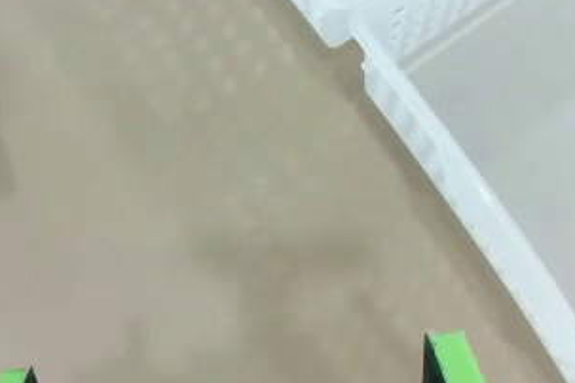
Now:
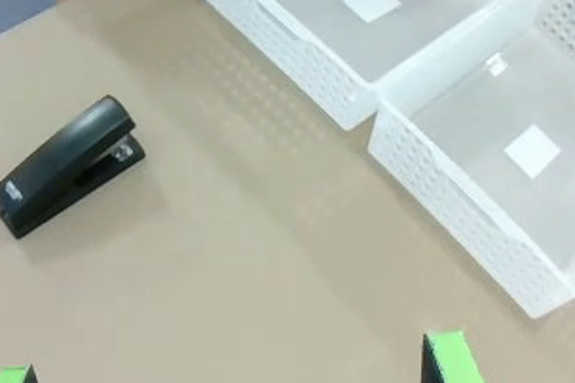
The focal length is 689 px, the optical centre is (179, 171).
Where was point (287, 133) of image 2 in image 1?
[225, 50]
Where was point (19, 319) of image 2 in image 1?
out of view
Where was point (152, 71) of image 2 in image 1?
out of view
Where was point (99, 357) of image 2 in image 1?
out of view
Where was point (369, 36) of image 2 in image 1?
out of view
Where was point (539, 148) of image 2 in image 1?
out of view
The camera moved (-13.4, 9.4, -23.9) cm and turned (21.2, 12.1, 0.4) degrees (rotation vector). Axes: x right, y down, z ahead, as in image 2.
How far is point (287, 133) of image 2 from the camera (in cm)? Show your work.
In image 1: (225, 50)
Lens distortion: small
With the camera's turn undone = (225, 50) rotated by (-21.2, -12.1, -0.4) degrees = (77, 309)
Disparity in x = 77 − 287 = -210 px
Pixels from centre = 77 − 179 = -102 px
Depth = (focal length × move right − pixels from centre × move ahead) / disparity = (689 × (-13.4) − (-102) × (-23.9)) / (-210) = (-9232.6 − 2437.8) / (-210) = -11670.4 / (-210) = 55.6 cm
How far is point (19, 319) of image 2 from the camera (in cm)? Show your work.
In image 1: out of view, so can't triangulate
Depth ≈ 46.3 cm
